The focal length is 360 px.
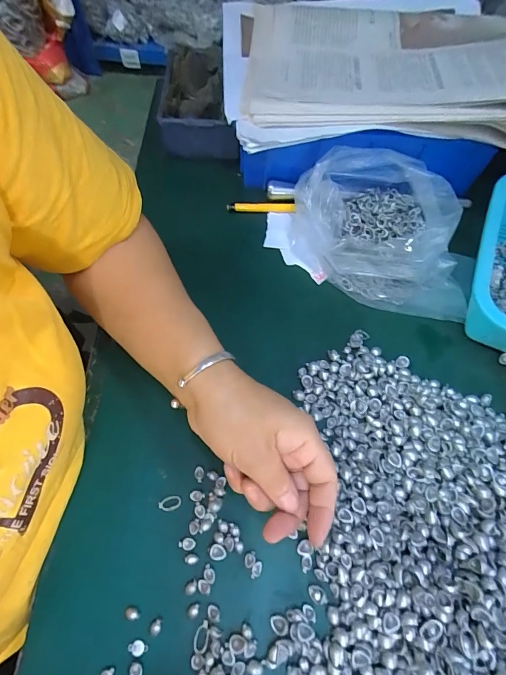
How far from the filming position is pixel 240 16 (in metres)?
0.47

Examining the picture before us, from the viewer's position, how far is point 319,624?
258 millimetres

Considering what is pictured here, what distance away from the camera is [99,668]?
0.24 metres

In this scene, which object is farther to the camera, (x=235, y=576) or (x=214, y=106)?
(x=214, y=106)

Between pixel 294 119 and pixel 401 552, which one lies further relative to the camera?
pixel 294 119

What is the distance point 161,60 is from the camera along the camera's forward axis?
209.1cm

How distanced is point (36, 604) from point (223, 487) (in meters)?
0.15

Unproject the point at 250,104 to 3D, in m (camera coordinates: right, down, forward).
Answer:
(-0.003, -0.226, 0.353)

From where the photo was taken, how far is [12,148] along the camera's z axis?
179mm

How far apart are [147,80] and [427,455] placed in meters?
2.55

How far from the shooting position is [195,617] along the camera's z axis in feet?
0.84

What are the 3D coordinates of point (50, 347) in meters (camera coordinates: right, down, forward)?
(-0.121, 0.006, 0.217)

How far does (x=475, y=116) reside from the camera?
0.32 m

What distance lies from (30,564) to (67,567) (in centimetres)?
2.7

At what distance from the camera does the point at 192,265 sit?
45.8 cm

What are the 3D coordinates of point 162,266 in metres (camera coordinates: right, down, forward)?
(-0.075, -0.059, 0.302)

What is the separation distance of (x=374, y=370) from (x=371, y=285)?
95 mm

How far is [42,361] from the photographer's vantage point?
21.1 cm

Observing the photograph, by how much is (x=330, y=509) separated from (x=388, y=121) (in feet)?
1.11

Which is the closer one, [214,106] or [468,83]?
[468,83]

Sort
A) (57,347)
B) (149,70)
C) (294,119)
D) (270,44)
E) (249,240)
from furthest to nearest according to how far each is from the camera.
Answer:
(149,70) > (270,44) > (249,240) > (294,119) > (57,347)

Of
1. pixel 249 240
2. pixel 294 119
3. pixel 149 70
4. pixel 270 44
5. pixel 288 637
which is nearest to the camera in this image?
pixel 288 637

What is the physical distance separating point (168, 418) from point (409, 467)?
0.669 feet
